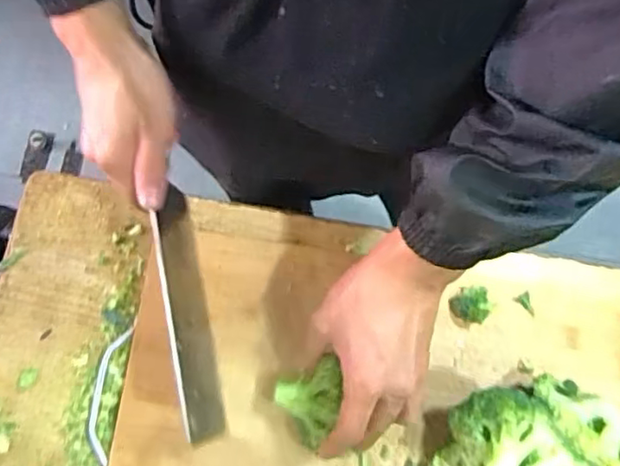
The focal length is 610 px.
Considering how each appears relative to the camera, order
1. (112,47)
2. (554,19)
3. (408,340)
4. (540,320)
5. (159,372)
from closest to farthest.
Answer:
(554,19) → (112,47) → (408,340) → (159,372) → (540,320)

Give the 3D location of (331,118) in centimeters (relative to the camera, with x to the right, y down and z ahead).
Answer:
(1.4, -8.1, 43.0)

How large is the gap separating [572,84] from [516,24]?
0.156ft

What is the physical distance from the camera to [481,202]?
364mm

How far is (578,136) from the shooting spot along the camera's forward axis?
1.057 ft

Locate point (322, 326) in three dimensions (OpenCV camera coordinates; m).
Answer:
(0.007, 0.065, 0.437)

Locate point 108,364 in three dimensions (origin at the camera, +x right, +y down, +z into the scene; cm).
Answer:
(-17.4, 11.2, 51.8)

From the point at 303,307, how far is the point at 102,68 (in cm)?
26.3

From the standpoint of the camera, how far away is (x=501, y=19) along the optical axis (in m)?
0.34

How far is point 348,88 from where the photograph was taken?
1.260 ft

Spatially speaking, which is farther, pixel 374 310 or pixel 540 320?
pixel 540 320

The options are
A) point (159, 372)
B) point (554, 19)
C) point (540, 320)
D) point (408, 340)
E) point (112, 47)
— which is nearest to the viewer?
point (554, 19)

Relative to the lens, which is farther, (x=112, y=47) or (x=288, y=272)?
(x=288, y=272)

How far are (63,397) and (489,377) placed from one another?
36.3 centimetres

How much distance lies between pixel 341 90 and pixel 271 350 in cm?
24.6

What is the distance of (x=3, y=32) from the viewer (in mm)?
1342

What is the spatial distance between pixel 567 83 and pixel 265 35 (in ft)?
0.56

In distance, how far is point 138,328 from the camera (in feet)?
1.72

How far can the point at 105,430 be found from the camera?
50.4 centimetres

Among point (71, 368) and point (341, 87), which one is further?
point (71, 368)

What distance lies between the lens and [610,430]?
50.3 centimetres

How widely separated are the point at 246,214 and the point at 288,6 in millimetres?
256

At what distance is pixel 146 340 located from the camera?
0.52 meters
